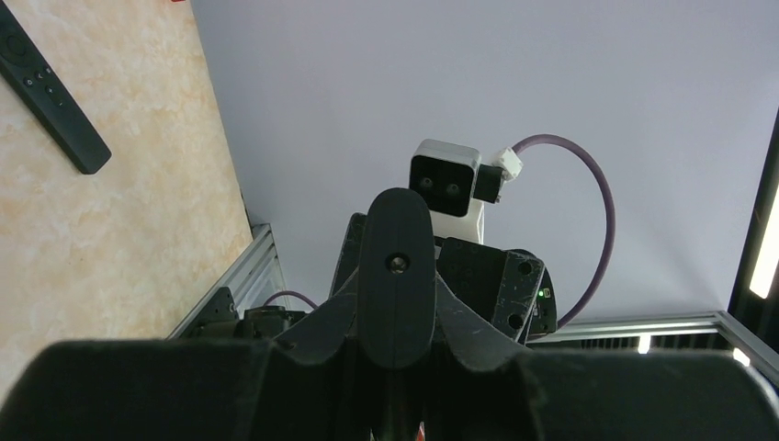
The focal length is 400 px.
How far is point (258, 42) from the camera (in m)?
0.669
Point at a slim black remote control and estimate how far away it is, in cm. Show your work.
Position in the image: (25, 69)
Edges: (25, 102), (58, 79)
Size in pixels = √((58 − 25)² + (102 − 79)²) = 40 px
Physical size ≈ 3.5 cm
Distance from the camera = focal length × physical size / size in pixels = 400 × 3.5 / 40 = 35.0 cm
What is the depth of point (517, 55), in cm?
65.5
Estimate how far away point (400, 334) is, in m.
0.073
